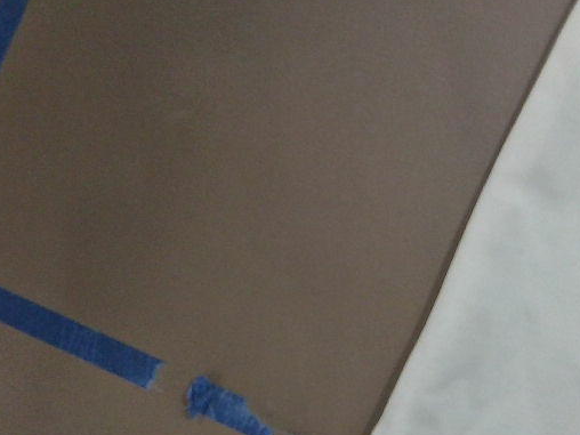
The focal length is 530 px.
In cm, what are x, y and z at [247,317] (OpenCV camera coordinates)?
(-1.3, 3.1, 16.5)

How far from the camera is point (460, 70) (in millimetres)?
162

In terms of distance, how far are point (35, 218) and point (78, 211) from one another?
0.014m

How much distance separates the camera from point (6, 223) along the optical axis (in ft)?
0.581

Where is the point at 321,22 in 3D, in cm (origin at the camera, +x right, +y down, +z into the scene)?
(1.0, -6.1, 16.9)

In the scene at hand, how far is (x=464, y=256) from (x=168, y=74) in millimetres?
109

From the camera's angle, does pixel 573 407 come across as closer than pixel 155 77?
Yes

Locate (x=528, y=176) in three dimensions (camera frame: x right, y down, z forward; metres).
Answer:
(0.072, -0.012, 0.157)

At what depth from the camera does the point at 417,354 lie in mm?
157

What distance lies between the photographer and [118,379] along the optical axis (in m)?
0.169

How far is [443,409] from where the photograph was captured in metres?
0.155

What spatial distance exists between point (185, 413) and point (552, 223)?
0.126 m

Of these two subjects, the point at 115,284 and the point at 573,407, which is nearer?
the point at 573,407

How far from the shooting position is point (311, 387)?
6.32 inches

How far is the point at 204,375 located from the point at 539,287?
10.5 cm

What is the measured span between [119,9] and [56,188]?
6.1cm

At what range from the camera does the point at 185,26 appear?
17.4 cm

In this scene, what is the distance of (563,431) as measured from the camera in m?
0.150

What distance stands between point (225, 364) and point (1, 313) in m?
0.075

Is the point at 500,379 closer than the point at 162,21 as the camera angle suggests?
Yes

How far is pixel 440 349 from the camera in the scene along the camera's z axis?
0.513 feet
